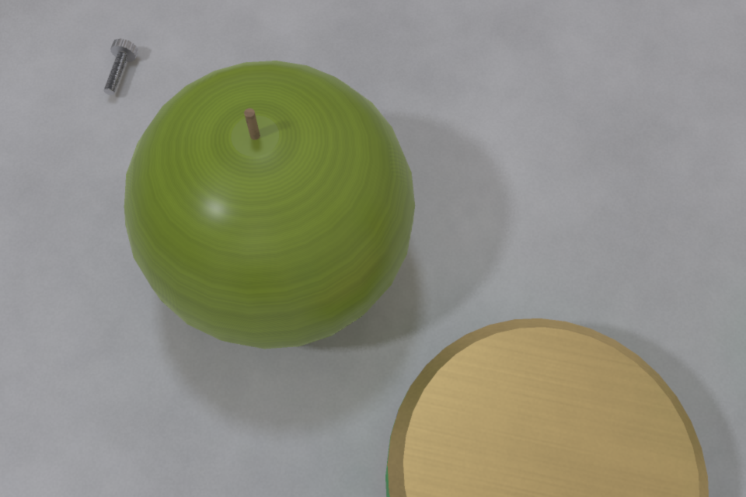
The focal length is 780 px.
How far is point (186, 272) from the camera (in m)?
0.20
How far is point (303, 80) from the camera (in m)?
0.21
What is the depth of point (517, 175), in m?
0.28
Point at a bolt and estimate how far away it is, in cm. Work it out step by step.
Position in the image: (122, 56)
Edge pixels: (109, 94), (127, 40)
Span in the image = sqrt((127 - 109)**2 + (94 - 40)**2) = 57 px
Real span ~ 2.2 cm
Depth = focal length * real span / span in the image = 780 * 2.2 / 57 = 30.1 cm
